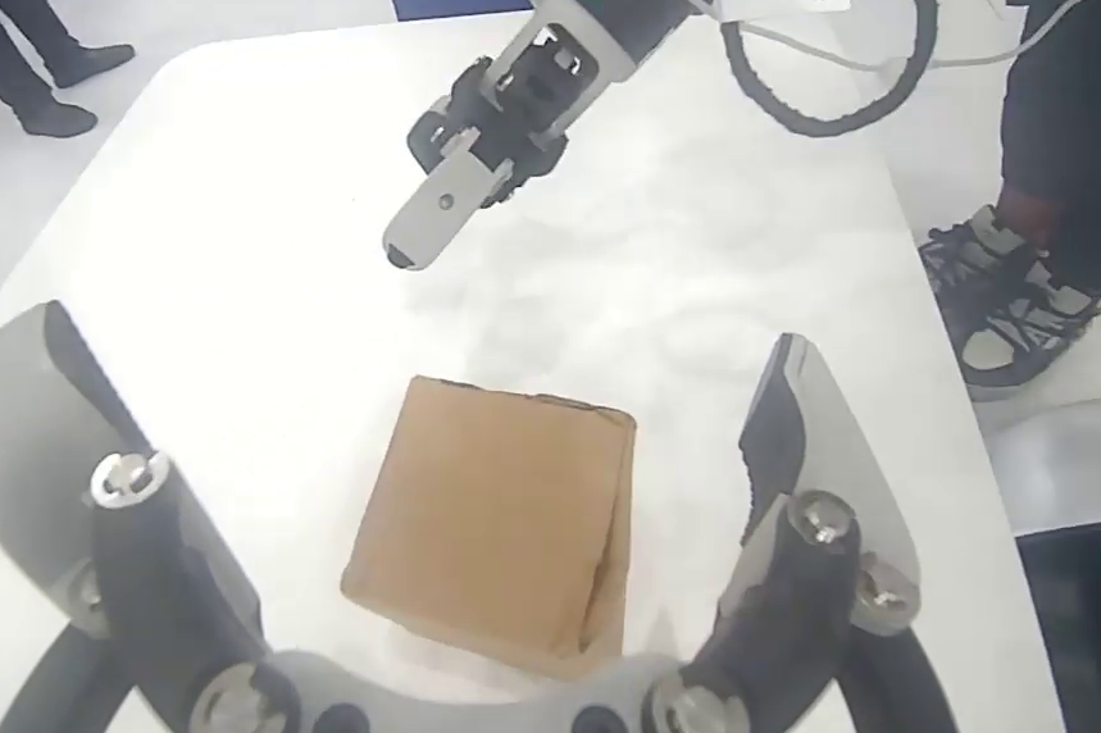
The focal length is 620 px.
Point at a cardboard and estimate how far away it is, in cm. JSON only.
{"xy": [492, 543], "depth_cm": 19.2}
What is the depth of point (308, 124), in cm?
49.1
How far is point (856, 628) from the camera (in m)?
0.077
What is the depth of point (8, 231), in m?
1.657
